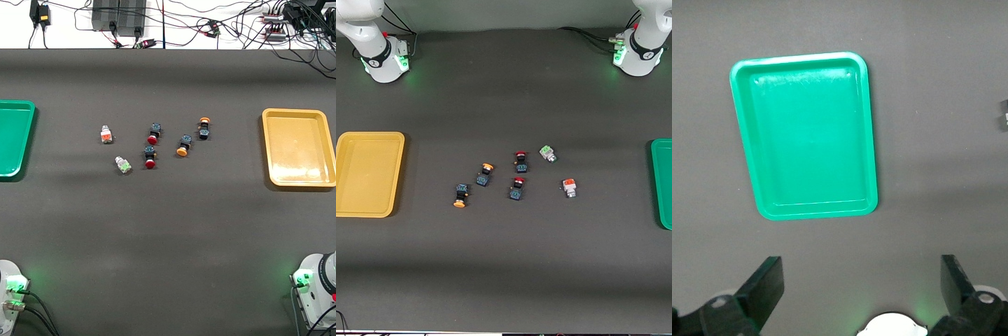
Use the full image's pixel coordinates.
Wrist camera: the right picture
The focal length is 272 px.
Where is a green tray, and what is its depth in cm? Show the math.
Pixel: (804, 135)
Edges: (797, 56), (810, 219)
Span in pixels = √((810 - 797)² + (219 - 56)²) = 164 px
True span ≈ 33.3 cm
Distance from the camera = focal length × true span / span in pixels = 272 × 33.3 / 164 = 55.2 cm
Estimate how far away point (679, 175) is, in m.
0.596
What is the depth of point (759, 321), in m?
0.121
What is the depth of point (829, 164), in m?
0.586
